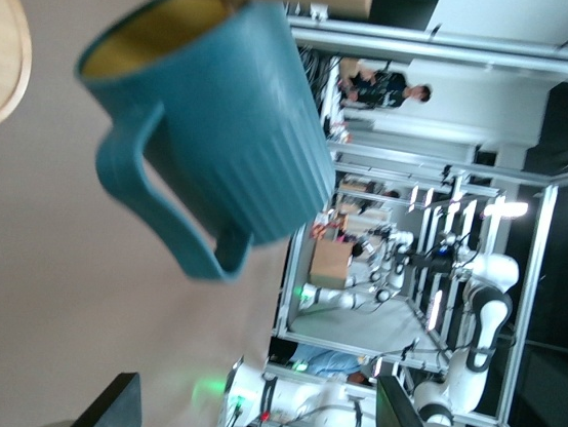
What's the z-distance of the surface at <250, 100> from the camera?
5.5 in.

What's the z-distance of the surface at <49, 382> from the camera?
16.8 in.

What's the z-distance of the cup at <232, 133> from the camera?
5.6 in.

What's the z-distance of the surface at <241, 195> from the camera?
6.3 in.

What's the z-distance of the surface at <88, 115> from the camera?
16.7 in.

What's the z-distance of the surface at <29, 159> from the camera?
14.1 in.

